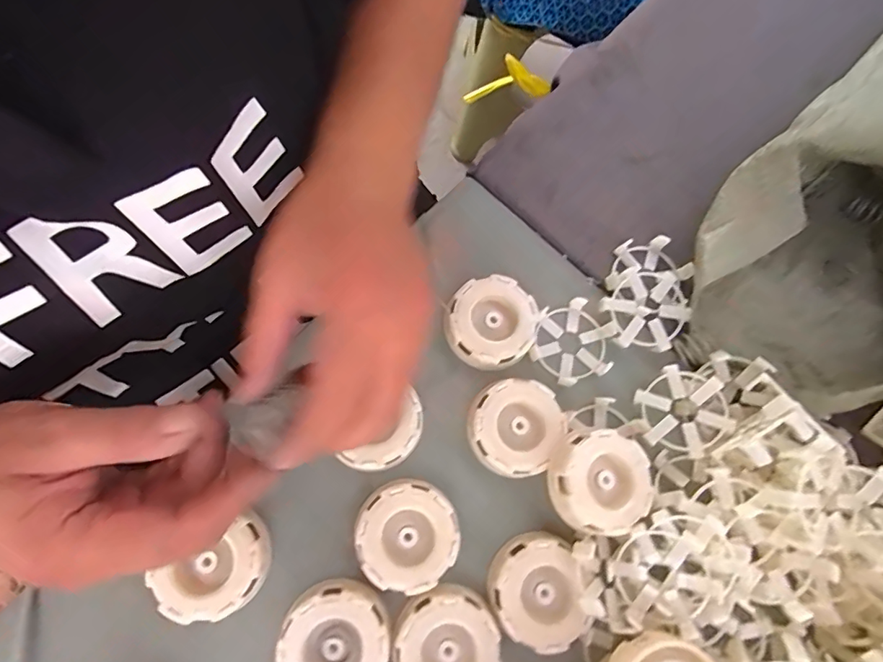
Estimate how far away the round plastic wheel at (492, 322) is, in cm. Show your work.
Opposite edges: (444, 318), (539, 318)
Actual size ≈ 6.6 cm
Apparent size = 539 - 444 = 95 px
Focal length ≈ 490 px
Depth = focal length · actual size / apparent size = 490 · 6.6 / 95 = 34.0 cm
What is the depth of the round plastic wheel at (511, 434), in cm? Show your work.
Opposite edges: (467, 428), (567, 428)
Actual size ≈ 6.5 cm
Apparent size = 567 - 467 = 100 px
Depth = focal length · actual size / apparent size = 490 · 6.5 / 100 = 31.9 cm
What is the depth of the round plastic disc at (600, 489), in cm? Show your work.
Opposite edges: (546, 485), (652, 485)
Actual size ≈ 6.4 cm
Apparent size = 652 - 546 = 106 px
Depth = focal length · actual size / apparent size = 490 · 6.4 / 106 = 29.6 cm
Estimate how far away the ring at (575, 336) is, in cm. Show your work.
Opposite edges: (572, 299), (571, 386)
Actual size ≈ 6.1 cm
Apparent size = √((572 - 571)² + (386 - 299)²) = 87 px
Depth = focal length · actual size / apparent size = 490 · 6.1 / 87 = 34.4 cm
